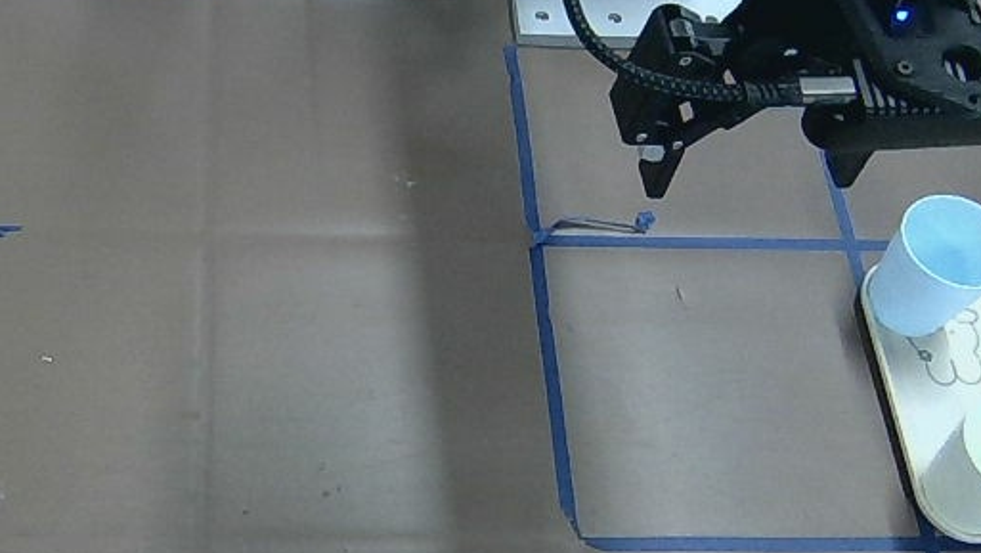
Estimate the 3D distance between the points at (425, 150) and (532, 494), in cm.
29.0
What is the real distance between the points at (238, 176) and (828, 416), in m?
0.454
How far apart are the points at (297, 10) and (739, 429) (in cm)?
48.3
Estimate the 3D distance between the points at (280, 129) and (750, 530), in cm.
45.2
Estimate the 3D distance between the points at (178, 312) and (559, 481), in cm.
28.7
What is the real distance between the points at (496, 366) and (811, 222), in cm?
28.0
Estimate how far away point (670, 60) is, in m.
0.540
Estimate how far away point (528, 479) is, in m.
0.886
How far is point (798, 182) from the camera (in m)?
1.028
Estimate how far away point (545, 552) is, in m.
0.864
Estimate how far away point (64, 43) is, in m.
1.053
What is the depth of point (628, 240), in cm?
98.6
